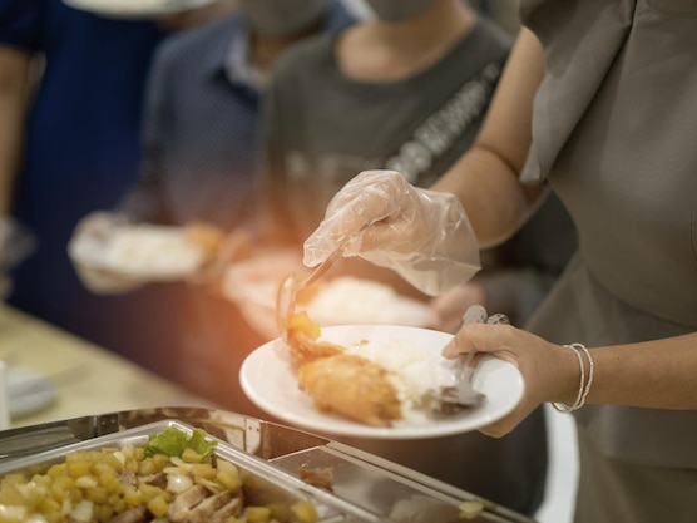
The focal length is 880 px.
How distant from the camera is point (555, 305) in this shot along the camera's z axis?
1.52 metres

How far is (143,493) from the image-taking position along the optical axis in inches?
40.5

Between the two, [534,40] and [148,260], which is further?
[148,260]

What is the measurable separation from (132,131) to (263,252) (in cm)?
116

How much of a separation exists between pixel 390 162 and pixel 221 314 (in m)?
1.00

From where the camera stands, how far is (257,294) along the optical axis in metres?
2.04

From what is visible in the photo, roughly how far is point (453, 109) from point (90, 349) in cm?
119

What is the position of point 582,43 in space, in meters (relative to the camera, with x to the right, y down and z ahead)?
(0.34, -0.31, 1.27)

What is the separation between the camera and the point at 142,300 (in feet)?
11.1

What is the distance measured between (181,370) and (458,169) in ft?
6.97

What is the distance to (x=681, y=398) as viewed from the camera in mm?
1095

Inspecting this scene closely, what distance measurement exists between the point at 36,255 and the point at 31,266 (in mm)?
72

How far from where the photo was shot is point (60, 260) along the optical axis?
11.6 feet

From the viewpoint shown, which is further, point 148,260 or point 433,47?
point 148,260

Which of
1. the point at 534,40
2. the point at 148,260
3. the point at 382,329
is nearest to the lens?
the point at 382,329

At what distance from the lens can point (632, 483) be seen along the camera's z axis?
141 cm

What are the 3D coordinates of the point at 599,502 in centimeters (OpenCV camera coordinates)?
(43, 41, 149)

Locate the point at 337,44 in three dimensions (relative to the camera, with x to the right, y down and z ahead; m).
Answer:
(-0.03, -0.56, 2.26)

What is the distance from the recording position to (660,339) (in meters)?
1.19

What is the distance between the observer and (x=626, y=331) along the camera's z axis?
1.36 metres

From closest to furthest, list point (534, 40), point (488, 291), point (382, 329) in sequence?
point (382, 329) → point (534, 40) → point (488, 291)

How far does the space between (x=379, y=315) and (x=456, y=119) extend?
48 cm

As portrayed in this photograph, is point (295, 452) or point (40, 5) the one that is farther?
point (40, 5)
